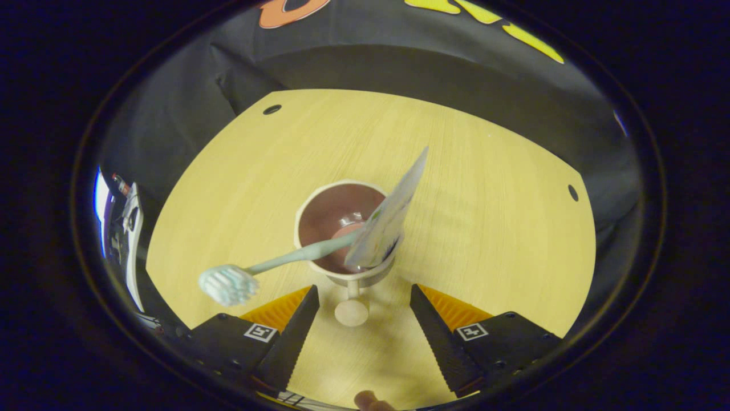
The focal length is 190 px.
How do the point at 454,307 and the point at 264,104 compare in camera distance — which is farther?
the point at 264,104

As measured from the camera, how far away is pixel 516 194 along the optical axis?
0.752ft

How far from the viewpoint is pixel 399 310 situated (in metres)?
0.17

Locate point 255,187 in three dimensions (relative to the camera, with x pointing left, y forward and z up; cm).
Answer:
(17.8, 25.2, 4.1)

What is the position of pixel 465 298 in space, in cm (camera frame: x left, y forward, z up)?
(-11.7, 17.1, -11.9)

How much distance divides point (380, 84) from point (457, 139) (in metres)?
0.26

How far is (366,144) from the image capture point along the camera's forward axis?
10.87 inches

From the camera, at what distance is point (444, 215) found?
218 mm

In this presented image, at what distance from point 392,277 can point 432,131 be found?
28.1cm

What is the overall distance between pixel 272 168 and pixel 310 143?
0.08m

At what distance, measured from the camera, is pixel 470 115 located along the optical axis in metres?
0.34

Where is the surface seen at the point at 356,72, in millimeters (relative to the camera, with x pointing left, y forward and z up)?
(26, 329, 386)

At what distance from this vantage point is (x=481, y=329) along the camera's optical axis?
0.06m

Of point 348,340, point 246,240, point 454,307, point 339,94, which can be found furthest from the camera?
point 339,94

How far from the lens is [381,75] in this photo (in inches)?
12.76

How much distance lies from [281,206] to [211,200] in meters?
0.17

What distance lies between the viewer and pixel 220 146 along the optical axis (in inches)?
12.48

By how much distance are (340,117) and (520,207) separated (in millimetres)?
377

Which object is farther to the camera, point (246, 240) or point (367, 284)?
point (246, 240)

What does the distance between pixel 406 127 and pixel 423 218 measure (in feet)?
0.65

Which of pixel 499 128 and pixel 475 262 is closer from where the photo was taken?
pixel 475 262

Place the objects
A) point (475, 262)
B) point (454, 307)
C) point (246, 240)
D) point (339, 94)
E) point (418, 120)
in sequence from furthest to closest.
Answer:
1. point (339, 94)
2. point (418, 120)
3. point (246, 240)
4. point (475, 262)
5. point (454, 307)

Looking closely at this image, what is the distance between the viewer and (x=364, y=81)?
355 mm
